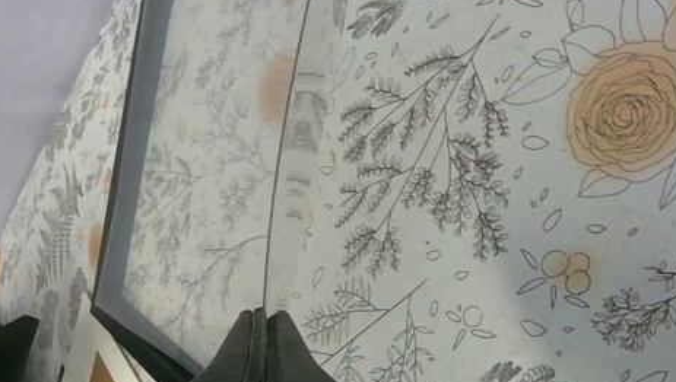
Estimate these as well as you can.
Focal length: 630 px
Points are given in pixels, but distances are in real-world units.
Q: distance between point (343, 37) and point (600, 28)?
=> I'd say 0.124m.
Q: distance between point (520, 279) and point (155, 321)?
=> I'd say 0.277m.
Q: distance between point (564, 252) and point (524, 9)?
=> I'd say 0.087m.
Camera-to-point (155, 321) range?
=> That's 0.417m.
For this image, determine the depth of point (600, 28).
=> It's about 0.213m away.
